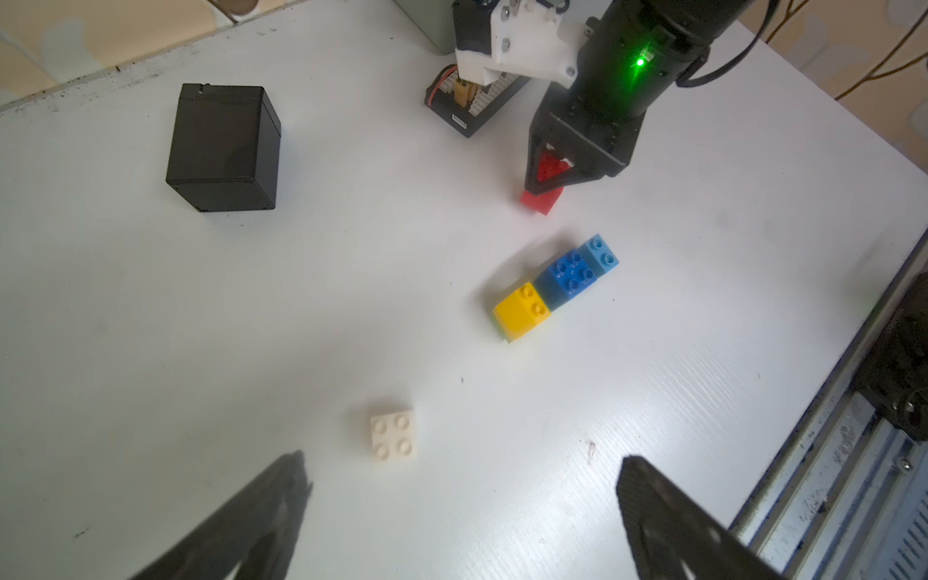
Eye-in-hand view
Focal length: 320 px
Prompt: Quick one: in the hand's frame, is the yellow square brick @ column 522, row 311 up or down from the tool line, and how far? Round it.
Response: 5 cm down

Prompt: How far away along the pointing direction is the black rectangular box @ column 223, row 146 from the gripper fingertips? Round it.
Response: 24 cm

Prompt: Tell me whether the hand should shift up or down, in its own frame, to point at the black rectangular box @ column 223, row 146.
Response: up

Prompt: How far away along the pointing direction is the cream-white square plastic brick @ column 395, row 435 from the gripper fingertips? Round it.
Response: 10 cm

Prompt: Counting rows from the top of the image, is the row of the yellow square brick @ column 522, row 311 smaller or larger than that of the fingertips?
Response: smaller

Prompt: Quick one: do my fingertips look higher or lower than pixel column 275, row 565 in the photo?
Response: higher

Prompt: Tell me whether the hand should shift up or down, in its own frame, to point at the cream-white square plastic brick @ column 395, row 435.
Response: down

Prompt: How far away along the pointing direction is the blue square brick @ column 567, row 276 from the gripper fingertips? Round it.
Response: 18 cm

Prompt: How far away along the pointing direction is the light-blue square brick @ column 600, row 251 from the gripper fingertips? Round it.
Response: 21 cm

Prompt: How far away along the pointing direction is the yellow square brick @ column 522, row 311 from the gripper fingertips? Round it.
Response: 17 cm

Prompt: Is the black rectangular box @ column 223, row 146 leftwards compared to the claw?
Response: yes

